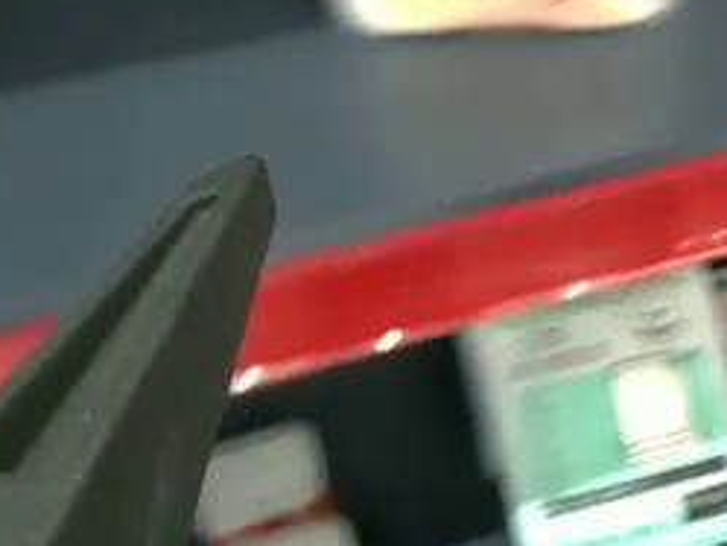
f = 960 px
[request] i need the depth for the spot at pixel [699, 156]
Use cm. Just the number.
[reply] 34.8
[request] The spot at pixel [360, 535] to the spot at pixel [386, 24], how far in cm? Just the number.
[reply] 41.9
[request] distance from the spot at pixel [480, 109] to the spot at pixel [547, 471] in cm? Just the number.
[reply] 35.2
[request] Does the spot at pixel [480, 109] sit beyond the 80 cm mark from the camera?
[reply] No
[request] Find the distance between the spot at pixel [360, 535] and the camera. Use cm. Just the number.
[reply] 73.1
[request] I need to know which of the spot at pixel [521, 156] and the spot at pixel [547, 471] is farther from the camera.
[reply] spot at pixel [547, 471]
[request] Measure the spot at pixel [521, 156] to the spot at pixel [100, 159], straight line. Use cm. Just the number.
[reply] 17.4
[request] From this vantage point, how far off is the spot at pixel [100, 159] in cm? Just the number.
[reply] 42.3
